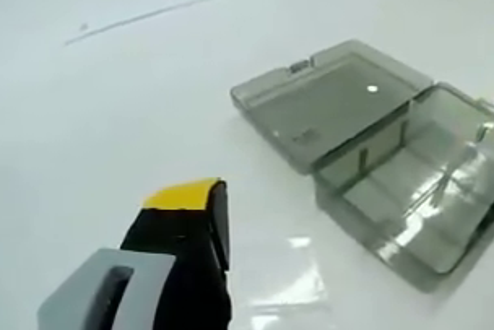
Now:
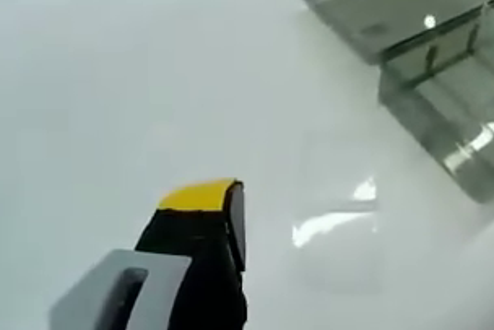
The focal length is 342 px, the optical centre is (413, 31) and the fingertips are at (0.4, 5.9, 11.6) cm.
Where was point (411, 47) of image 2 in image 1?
[342, 154]
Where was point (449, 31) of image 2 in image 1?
[377, 132]
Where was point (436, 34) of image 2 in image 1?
[365, 138]
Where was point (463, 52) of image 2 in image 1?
[395, 147]
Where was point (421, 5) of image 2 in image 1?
[350, 103]
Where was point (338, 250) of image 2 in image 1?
out of view
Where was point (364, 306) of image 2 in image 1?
out of view
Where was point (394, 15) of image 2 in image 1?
[324, 119]
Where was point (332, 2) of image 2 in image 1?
[263, 107]
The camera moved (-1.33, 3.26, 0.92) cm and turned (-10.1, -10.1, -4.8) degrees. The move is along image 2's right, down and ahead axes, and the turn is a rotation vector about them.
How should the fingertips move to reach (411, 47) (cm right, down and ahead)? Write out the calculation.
In image 1: (342, 154)
Lens distortion: too large to triangulate
Estimated depth ≈ 24.5 cm
Right of the camera = (x − centre x) × depth / focal length = (411 − 413) × 24.5 / 342 = -0.1 cm
Down from the camera = (y − centre y) × depth / focal length = (47 − 31) × 24.5 / 342 = 1.1 cm
Offset = (right, down, depth) − fingertips = (-0.1, 1.1, 24.5) − (0.4, 5.9, 11.6) = (-0.5, -4.8, 12.9) cm
Would closing now pinch that exact spot? no
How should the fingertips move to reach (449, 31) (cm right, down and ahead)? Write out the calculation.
In image 1: (377, 132)
Lens distortion: too large to triangulate
Estimated depth ≈ 26.8 cm
Right of the camera = (x − centre x) × depth / focal length = (449 − 413) × 26.8 / 342 = 2.8 cm
Down from the camera = (y − centre y) × depth / focal length = (31 − 31) × 26.8 / 342 = 0.0 cm
Offset = (right, down, depth) − fingertips = (2.8, 0.0, 26.8) − (0.4, 5.9, 11.6) = (2.4, -5.9, 15.2) cm
Would closing now pinch that exact spot? no
